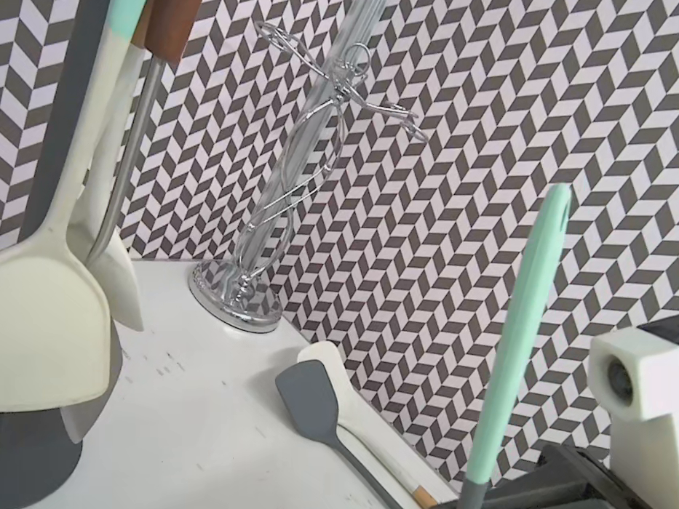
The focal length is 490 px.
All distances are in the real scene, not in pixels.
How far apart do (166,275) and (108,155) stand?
40.1cm

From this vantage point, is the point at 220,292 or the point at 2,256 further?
the point at 220,292

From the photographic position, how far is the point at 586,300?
2.130 ft

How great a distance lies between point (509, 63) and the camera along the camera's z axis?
0.705 meters

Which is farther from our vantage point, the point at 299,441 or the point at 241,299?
the point at 241,299

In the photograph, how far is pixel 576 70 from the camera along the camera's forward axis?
66.5 centimetres

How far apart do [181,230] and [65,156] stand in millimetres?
493

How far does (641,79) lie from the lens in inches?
24.85

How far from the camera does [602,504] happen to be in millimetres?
207

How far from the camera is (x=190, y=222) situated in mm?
758

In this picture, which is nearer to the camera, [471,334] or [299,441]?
[299,441]

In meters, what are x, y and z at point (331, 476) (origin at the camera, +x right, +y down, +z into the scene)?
(-0.008, 0.240, 0.530)

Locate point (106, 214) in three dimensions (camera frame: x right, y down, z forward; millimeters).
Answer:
(-149, -22, 315)

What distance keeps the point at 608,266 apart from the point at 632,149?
132 millimetres

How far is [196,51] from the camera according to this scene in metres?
0.616

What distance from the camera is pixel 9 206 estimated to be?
0.524 m

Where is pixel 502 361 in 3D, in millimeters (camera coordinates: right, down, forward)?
(62, 39, 186)

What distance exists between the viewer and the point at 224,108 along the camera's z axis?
69.6cm

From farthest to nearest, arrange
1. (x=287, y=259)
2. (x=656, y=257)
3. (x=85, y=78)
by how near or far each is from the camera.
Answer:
(x=287, y=259), (x=656, y=257), (x=85, y=78)

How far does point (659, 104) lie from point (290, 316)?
23.21 inches

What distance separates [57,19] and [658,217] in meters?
0.672

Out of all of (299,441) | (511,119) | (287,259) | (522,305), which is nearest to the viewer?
(522,305)

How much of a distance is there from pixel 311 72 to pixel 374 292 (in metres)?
0.332
